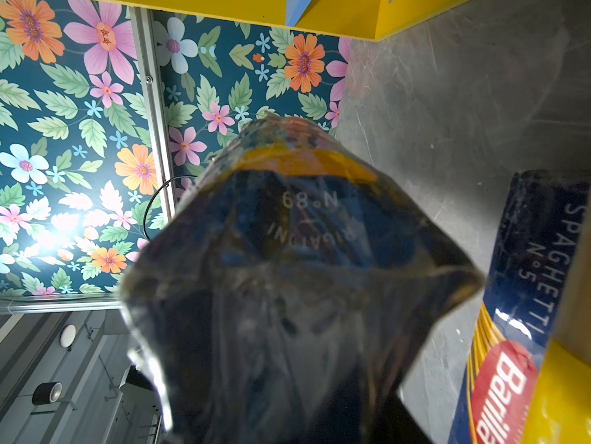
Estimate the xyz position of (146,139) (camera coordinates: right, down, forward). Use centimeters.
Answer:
(-34.7, -18.1, 57.3)

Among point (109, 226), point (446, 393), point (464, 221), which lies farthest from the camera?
point (109, 226)

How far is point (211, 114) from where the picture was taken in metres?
0.570

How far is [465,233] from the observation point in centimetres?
22.7

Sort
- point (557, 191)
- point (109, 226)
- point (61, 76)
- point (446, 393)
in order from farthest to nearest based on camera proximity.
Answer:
point (109, 226)
point (61, 76)
point (446, 393)
point (557, 191)

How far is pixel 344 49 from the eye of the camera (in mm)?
543

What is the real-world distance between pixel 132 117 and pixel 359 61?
0.493 meters

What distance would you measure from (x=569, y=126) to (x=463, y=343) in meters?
0.180

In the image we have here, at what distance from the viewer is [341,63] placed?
55.7 cm

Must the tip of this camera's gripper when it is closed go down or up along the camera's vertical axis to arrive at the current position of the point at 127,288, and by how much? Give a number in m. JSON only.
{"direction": "up", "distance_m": 0.034}

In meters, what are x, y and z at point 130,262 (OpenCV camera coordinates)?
(-0.489, 0.113, 0.738)

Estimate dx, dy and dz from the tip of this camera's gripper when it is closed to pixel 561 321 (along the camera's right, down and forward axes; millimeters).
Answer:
(126, -3, 23)

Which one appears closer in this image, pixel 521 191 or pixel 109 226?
pixel 521 191

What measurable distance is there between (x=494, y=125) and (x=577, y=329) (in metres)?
0.152

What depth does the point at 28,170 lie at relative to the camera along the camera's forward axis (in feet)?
1.827

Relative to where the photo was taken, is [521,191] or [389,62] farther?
[389,62]

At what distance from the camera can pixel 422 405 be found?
28.7 centimetres

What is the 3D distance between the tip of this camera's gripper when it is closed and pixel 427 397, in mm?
267

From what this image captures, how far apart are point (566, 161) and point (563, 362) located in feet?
0.376

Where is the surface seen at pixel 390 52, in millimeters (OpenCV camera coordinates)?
(132, -219, 337)

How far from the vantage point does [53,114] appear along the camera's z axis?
51.2cm

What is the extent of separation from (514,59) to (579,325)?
177 mm

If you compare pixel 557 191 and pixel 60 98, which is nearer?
pixel 557 191

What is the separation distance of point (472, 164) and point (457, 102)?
2.37 inches

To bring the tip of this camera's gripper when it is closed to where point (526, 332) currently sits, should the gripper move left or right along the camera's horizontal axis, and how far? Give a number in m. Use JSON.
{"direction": "right", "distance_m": 0.136}

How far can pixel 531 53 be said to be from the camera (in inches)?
6.71

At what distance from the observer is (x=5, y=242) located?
0.635 meters
